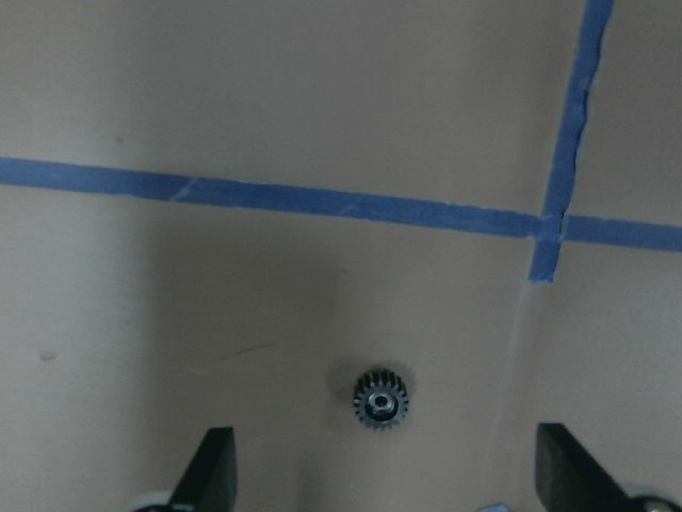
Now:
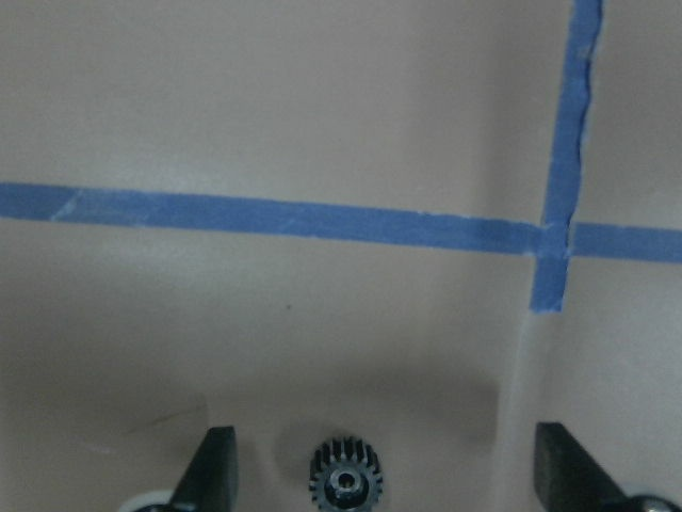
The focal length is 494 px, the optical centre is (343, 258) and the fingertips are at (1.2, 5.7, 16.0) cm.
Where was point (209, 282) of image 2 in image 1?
[285, 250]
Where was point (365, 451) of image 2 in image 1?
[396, 380]
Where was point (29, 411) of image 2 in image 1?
[150, 340]
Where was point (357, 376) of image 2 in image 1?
[393, 325]
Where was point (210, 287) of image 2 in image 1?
[286, 254]
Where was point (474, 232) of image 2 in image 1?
[489, 219]
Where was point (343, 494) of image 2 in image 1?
[378, 411]
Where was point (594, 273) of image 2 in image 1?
[580, 254]
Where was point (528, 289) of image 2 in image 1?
[527, 265]
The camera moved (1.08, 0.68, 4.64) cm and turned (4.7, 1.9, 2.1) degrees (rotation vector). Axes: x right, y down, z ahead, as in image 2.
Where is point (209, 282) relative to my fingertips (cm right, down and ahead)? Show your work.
Same point in image 1: (285, 250)
Lens distortion: small
Without the rotation = (285, 250) rotated by (-4.7, -1.9, -2.1) degrees = (269, 293)
Disparity in x = 269 - 209 = 60 px
Pixels from centre = 269 - 343 = -74 px
Depth = (focal length * move right - pixels from centre * move ahead) / disparity = (494 * 1.08 - (-74) * 4.64) / 60 = (533.52 - (-343.36)) / 60 = 876.88 / 60 = 14.6 cm
Right of the camera = (x - centre x) * depth / focal length = (209 - 343) * 14.6 / 494 = -4.0 cm
Down from the camera = (y - centre y) * depth / focal length = (282 - 258) * 14.6 / 494 = 0.7 cm
From the fingertips = (right, down, depth) - fingertips = (-4.0, 0.7, 14.6) - (1.2, 5.7, 16.0) = (-5.2, -5.0, -1.4) cm
Between the fingers? no
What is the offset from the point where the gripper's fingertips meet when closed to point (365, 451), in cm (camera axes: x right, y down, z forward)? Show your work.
Same point in image 1: (396, 380)
Lens distortion: small
Without the rotation = (396, 380) rotated by (-4.7, -1.9, -2.1) degrees = (386, 422)
Disparity in y = 422 - 451 = -29 px
Pixels from centre = 422 - 258 = 164 px
Depth = (focal length * move down - pixels from centre * move ahead) / disparity = (494 * 0.68 - 164 * 4.64) / (-29) = (335.92 - 760.96) / (-29) = -425.04 / (-29) = 14.7 cm
Right of the camera = (x - centre x) * depth / focal length = (365 - 343) * 14.7 / 494 = 0.7 cm
Down from the camera = (y - centre y) * depth / focal length = (451 - 258) * 14.7 / 494 = 5.7 cm
From the fingertips = (right, down, depth) - fingertips = (0.7, 5.7, 14.7) - (1.2, 5.7, 16.0) = (-0.5, 0.0, -1.3) cm
Between the fingers? yes
